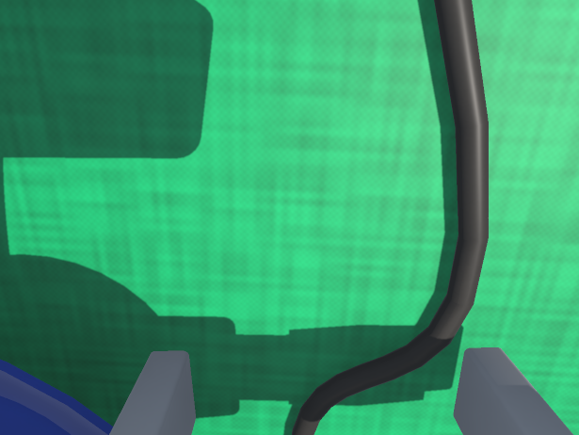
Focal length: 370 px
Could you estimate how far the spot at pixel column 232, row 298 is from the camera?
Its depth is about 10.3 cm.

Is the spot at pixel column 182, row 26 in front of the spot at pixel column 224, row 287, as seen from the camera?
yes

What is the true 3D distance from the spot at pixel column 71, row 298 to the spot at pixel column 16, row 278?
roughly 1.5 cm

From this vantage point, how far off is the spot at pixel column 16, row 278?
I'd say 10.3 cm.

how far is it the spot at pixel column 182, row 26 to the spot at pixel column 346, row 109
It's about 4.0 cm.

Give me the range from the camera to the spot at pixel column 543, row 222.
It's about 9.3 cm away.

Depth to the spot at pixel column 71, row 298, please.
Roughly 10.5 cm from the viewpoint.

Camera-to-spot at pixel column 346, row 109 range?
The camera is 8.5 cm from the spot at pixel column 346, row 109.

